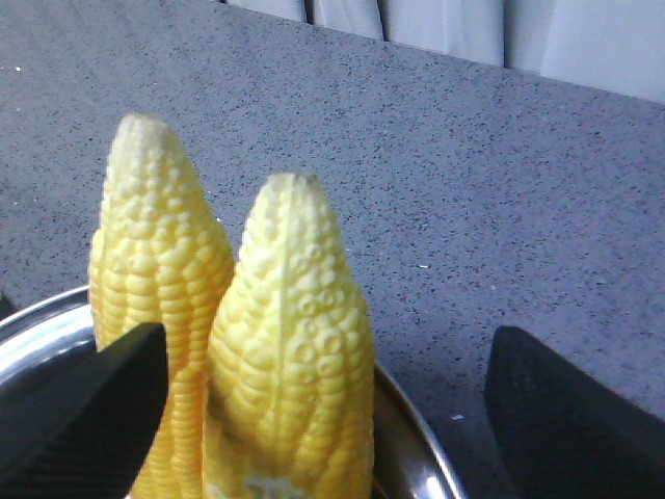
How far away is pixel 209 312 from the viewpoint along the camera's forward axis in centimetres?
14.3

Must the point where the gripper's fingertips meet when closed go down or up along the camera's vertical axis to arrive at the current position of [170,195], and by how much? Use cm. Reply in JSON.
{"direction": "up", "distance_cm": 4.0}

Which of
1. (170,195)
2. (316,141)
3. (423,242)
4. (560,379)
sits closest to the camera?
(560,379)

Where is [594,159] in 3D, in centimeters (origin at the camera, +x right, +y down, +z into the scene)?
(18.2, -5.2, 36.2)

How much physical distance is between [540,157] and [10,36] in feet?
2.147

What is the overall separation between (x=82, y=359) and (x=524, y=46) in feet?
1.230

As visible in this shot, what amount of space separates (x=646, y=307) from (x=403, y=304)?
0.137m

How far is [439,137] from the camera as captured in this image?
40.4 cm

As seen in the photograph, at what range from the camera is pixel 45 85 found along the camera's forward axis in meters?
0.570

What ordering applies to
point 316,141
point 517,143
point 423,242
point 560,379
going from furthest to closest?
point 316,141 → point 517,143 → point 423,242 → point 560,379

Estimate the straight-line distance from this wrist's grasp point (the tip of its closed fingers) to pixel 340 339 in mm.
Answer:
8

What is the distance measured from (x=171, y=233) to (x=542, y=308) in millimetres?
244

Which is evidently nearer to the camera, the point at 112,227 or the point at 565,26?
the point at 112,227

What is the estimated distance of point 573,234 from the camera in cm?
33.1

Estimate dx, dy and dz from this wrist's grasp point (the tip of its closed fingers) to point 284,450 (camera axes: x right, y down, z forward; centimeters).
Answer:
(-1.2, 2.2, 0.3)

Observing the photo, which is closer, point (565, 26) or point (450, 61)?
point (565, 26)

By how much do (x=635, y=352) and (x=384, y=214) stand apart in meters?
0.173

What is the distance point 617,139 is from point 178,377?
0.346m

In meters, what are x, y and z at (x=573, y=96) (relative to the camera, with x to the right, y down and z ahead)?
(0.185, -0.106, 0.399)

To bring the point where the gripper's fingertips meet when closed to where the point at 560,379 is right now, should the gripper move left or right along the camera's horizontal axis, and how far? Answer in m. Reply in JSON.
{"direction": "right", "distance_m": 0.040}

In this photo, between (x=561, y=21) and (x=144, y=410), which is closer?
(x=144, y=410)

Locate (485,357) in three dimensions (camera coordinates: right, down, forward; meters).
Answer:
(0.087, 0.070, 0.295)

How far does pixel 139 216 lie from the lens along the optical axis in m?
0.132

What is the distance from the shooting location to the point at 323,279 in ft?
0.373

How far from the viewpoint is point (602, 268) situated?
1.031ft

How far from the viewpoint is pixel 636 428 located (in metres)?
0.077

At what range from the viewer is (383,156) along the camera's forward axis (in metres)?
0.404
